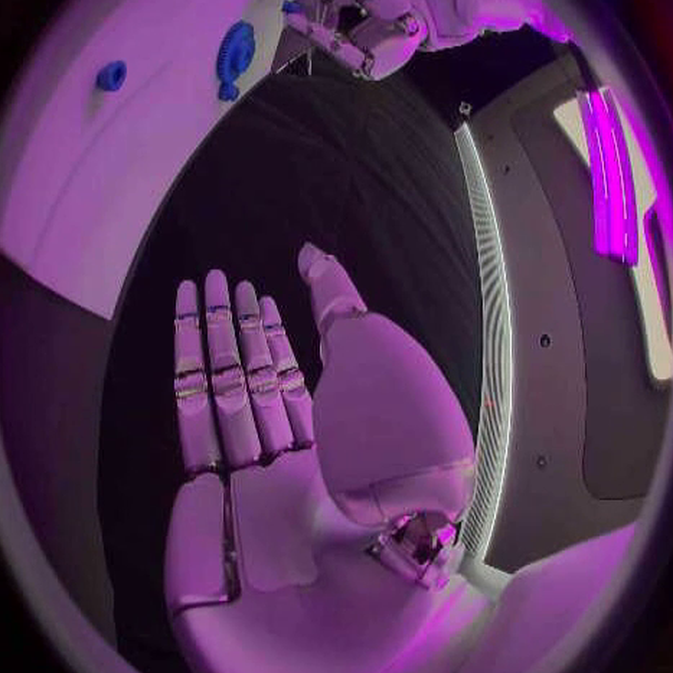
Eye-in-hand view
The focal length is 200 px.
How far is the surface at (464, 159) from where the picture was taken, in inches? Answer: Depth: 63.5 inches.
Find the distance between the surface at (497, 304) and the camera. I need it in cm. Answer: 134.5 centimetres.
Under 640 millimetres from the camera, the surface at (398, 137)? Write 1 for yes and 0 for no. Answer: 0
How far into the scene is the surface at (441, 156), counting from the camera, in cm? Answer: Roughly 133.5 centimetres.
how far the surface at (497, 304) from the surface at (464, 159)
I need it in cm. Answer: The distance is about 146.0 centimetres.
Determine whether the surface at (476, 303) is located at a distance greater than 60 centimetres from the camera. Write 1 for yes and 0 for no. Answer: 1
